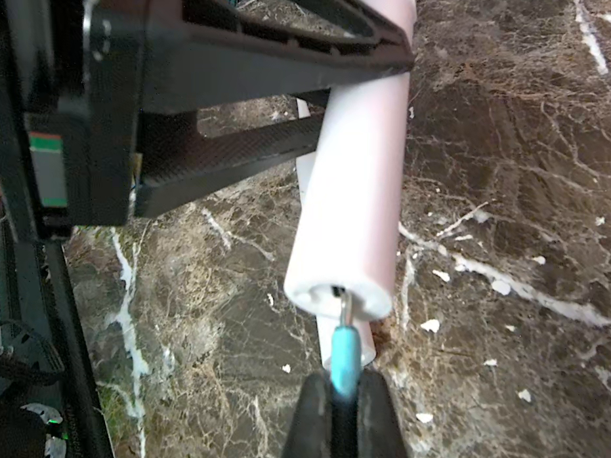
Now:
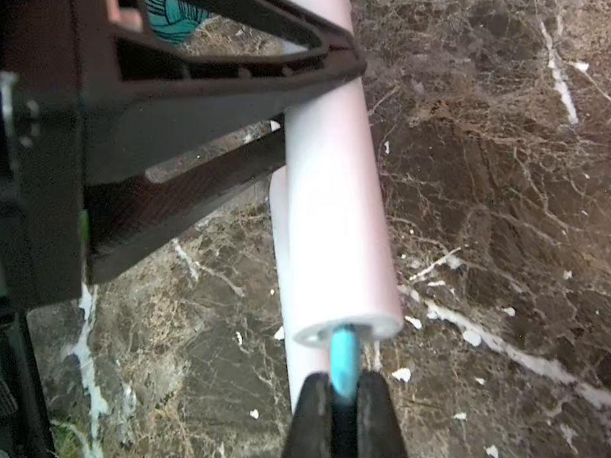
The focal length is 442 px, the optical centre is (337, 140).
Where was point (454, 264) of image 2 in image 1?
[481, 218]
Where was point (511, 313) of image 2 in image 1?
[541, 261]
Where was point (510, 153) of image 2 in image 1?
[537, 108]
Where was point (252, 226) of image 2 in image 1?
[281, 195]
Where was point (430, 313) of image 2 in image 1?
[458, 266]
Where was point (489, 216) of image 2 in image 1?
[517, 170]
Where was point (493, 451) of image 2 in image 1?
[526, 394]
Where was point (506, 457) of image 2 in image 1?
[539, 400]
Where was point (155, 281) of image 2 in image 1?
[190, 252]
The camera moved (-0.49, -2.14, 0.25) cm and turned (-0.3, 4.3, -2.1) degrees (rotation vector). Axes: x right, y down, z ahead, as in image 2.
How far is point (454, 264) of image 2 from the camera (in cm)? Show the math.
In image 1: (481, 218)
Lens distortion: small, but non-square pixels can throw off triangulation
Estimated depth ≈ 22.5 cm
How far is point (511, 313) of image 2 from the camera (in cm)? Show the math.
In image 1: (541, 261)
Lens distortion: small, but non-square pixels can throw off triangulation
Estimated depth ≈ 20.3 cm
